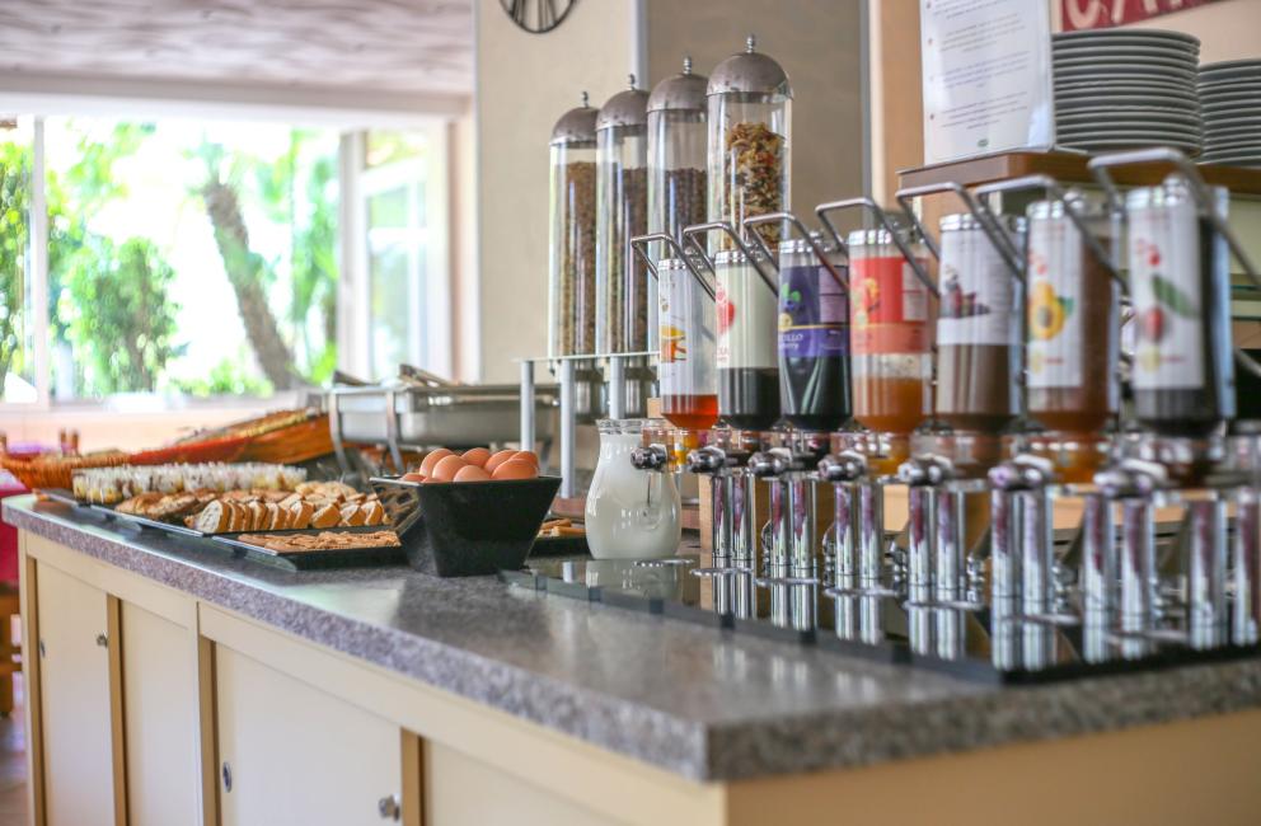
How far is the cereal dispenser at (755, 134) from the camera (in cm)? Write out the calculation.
Opposite edges: (749, 36), (749, 218)
Real size ≈ 22.9 cm
Size in the image = 218 − 36 = 182 px
Focal length ≈ 1440 px
Distance = focal length × real size ÷ size in the image = 1440 × 22.9 ÷ 182 = 181.2 cm
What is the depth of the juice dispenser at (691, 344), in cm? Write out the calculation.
Opposite edges: (680, 258), (686, 430)
Real size ≈ 18.0 cm
Size in the image = √((686 − 680)² + (430 − 258)²) = 172 px
Distance = focal length × real size ÷ size in the image = 1440 × 18.0 ÷ 172 = 150.7 cm
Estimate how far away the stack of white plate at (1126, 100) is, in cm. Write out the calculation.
Opposite edges: (1052, 92), (1198, 92)
Real size ≈ 15.8 cm
Size in the image = 1198 − 1052 = 146 px
Distance = focal length × real size ÷ size in the image = 1440 × 15.8 ÷ 146 = 155.8 cm
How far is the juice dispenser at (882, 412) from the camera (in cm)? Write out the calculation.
Opposite edges: (857, 199), (879, 639)
Real size ≈ 36.7 cm
Size in the image = √((879 − 857)² + (639 − 199)²) = 441 px
Distance = focal length × real size ÷ size in the image = 1440 × 36.7 ÷ 441 = 119.8 cm
